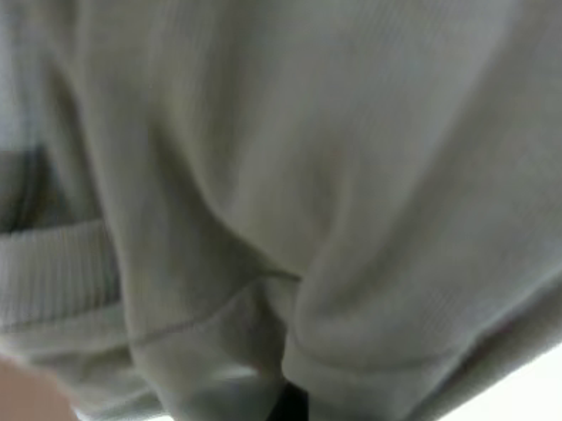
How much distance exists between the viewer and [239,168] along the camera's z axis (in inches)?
3.13

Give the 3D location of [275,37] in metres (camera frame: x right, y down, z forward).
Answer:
(-0.001, -0.026, 0.071)

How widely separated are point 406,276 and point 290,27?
4.4 centimetres

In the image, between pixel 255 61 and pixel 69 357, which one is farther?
pixel 69 357

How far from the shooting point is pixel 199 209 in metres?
0.085

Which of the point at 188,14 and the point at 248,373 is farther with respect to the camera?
the point at 248,373

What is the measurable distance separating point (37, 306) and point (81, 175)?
28 millimetres

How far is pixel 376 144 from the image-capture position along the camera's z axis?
7.3 centimetres

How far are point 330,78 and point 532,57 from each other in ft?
0.100

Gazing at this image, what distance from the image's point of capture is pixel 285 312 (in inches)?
3.46

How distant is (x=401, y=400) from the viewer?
79 millimetres

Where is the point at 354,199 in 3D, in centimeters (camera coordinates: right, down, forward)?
(1.2, -0.2, 7.6)

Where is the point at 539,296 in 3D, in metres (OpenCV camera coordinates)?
(0.047, 0.016, 0.079)

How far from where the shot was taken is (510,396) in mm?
92

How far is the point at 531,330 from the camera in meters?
0.081

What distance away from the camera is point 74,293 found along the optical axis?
92mm

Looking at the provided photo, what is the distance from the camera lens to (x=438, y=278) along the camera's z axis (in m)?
0.076

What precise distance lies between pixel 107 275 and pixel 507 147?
75 mm

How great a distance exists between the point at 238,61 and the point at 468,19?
3.5 cm

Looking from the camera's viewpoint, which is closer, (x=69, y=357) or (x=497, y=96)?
(x=497, y=96)

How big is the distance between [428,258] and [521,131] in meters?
0.025
